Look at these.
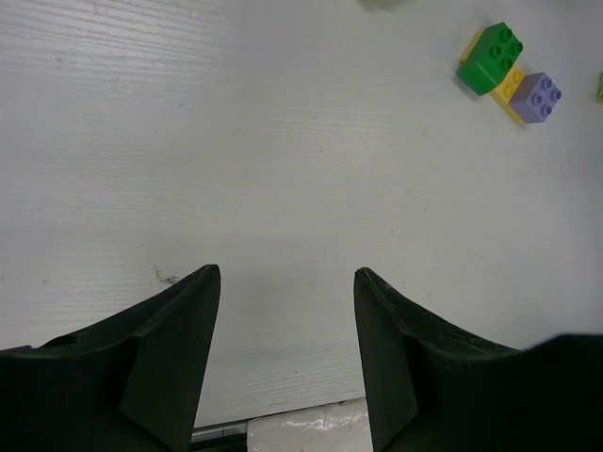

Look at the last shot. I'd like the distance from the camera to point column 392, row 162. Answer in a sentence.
The camera is separated from point column 392, row 162 by 32.4 cm.
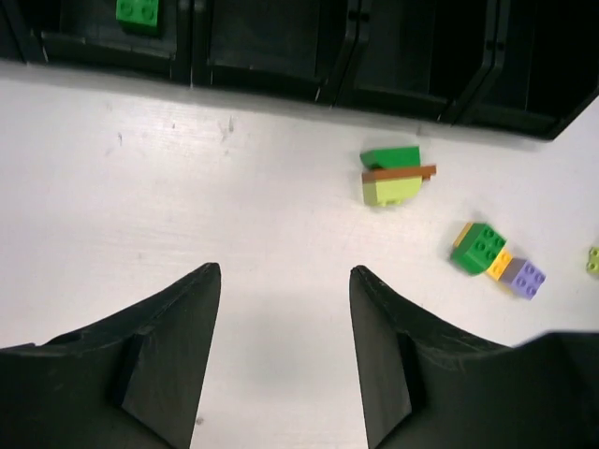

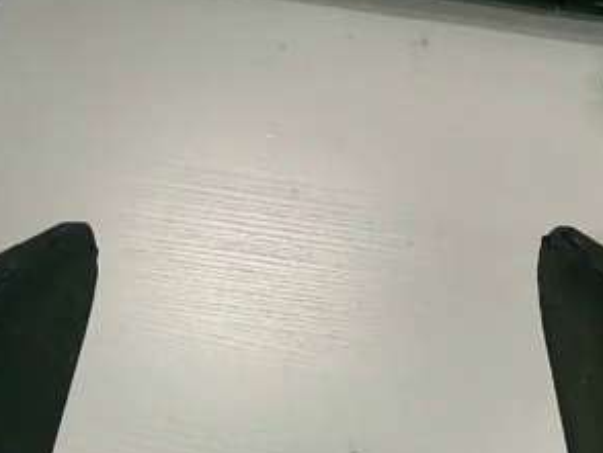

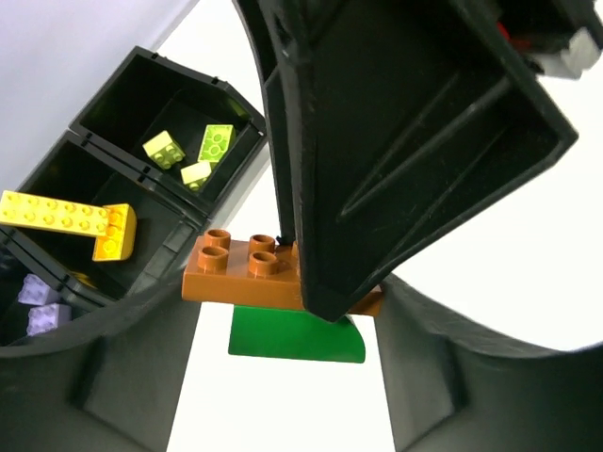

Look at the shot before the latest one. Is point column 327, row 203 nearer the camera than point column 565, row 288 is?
No
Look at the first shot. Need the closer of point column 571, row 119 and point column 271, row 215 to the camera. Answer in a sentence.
The nearer to the camera, of point column 571, row 119 and point column 271, row 215, is point column 271, row 215.
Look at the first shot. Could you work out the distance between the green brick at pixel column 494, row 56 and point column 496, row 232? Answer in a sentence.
The green brick at pixel column 494, row 56 and point column 496, row 232 sit about 17.3 cm from each other.
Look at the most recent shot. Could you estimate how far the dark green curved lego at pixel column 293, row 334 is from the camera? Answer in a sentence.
The dark green curved lego at pixel column 293, row 334 is at a depth of 11.9 cm.
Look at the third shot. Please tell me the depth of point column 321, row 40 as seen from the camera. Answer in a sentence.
Seen from the camera, point column 321, row 40 lies at a depth of 53.0 cm.
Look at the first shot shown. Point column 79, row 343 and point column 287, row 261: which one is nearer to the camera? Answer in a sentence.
Of point column 79, row 343 and point column 287, row 261, the lower depth value goes to point column 79, row 343.
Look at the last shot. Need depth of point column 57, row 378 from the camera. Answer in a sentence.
In camera coordinates, point column 57, row 378 has a depth of 6.2 cm.
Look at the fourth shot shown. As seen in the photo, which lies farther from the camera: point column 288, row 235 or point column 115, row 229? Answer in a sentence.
Of point column 288, row 235 and point column 115, row 229, the more remote from the camera is point column 115, row 229.
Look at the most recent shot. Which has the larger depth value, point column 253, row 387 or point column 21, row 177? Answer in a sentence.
From the camera's viewpoint, the farther of point column 253, row 387 and point column 21, row 177 is point column 21, row 177.
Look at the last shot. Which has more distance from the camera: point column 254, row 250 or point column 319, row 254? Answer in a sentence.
Between point column 254, row 250 and point column 319, row 254, the one that lies farther from the camera is point column 254, row 250.
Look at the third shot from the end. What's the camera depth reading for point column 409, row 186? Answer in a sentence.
The scene depth at point column 409, row 186 is 34.1 cm.
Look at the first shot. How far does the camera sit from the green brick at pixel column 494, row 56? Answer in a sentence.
The distance from the camera to the green brick at pixel column 494, row 56 comes out to 30.0 cm.
